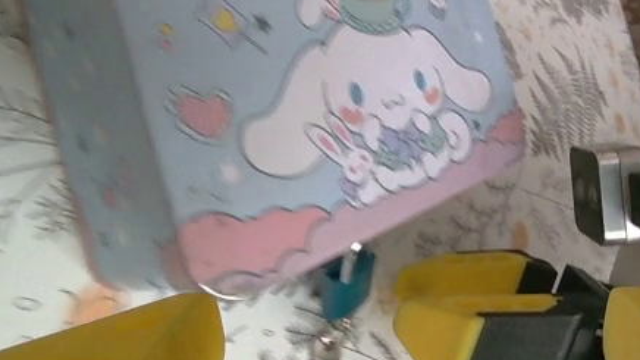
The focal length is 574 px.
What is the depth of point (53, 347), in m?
0.073
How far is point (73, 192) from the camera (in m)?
0.189
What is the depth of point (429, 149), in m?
0.213
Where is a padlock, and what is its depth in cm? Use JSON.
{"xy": [342, 284], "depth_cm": 23.4}
